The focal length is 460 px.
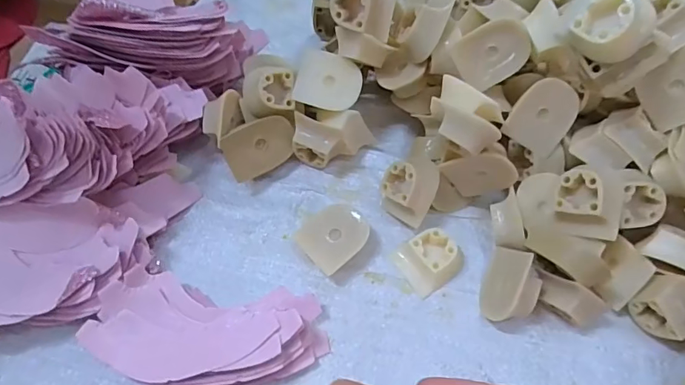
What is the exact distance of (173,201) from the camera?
359 millimetres

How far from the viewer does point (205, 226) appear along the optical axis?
1.174ft

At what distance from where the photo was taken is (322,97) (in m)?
0.358

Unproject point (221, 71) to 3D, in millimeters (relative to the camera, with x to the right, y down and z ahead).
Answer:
(-101, -101, 387)

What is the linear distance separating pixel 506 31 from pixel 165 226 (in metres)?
0.281

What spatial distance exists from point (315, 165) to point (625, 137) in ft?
0.734

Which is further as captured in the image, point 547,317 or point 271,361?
point 547,317

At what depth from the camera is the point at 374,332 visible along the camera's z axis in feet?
1.045

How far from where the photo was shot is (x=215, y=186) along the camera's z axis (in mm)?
371

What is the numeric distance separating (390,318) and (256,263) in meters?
0.105

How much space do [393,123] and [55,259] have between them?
279mm

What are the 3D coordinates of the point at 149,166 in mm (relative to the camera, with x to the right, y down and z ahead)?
(-148, -20, 356)

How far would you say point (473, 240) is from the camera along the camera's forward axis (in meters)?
0.354

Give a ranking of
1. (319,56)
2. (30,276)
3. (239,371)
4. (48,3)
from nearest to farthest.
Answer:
(239,371) → (30,276) → (319,56) → (48,3)

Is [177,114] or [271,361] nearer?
[271,361]

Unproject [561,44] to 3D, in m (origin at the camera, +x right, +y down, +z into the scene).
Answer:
(0.142, -0.096, 0.302)

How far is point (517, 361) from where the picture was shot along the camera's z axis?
1.014ft

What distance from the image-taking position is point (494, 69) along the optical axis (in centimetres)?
32.5

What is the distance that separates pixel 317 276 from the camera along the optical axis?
33.7 cm

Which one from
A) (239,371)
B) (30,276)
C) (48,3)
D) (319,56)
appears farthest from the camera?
(48,3)

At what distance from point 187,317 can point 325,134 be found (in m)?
0.164

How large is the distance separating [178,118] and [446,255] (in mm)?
222

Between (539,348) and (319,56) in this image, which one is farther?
(319,56)
